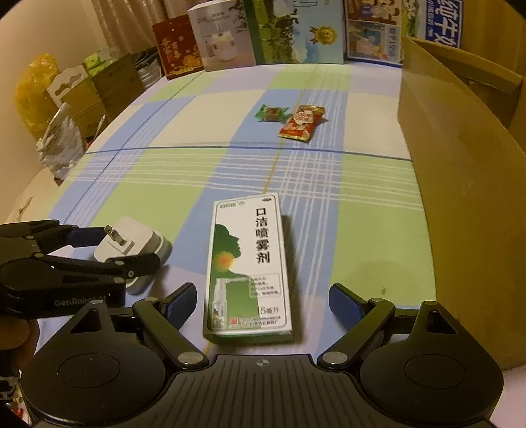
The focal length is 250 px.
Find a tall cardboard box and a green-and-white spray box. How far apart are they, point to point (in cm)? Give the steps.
Tall cardboard box: pixel (460, 184), depth ≈ 12.2 cm
Green-and-white spray box: pixel (251, 267), depth ≈ 14.6 cm
Offset in the image plane ≈ 14.7 cm
Depth offset = 14.6 - 12.2 = 2.4 cm
Total distance = √(offset in the image plane² + depth offset²) = √(14.7² + 2.4²) = 14.9 cm
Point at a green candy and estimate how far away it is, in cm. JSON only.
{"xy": [271, 114], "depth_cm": 31.2}
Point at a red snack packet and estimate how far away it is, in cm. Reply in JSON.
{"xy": [301, 122], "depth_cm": 28.5}
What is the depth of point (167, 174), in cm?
29.1
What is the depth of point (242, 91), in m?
0.400
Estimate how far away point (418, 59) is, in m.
0.165
